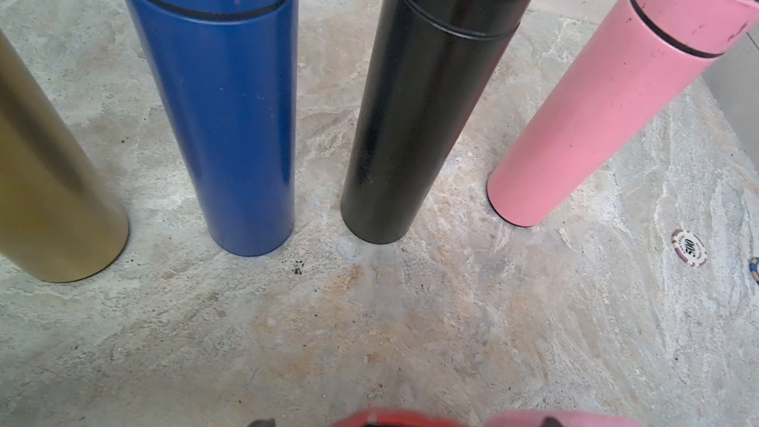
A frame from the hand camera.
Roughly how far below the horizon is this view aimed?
59°.
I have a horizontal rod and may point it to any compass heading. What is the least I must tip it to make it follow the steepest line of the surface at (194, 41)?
89°.
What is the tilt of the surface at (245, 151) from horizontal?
90°.
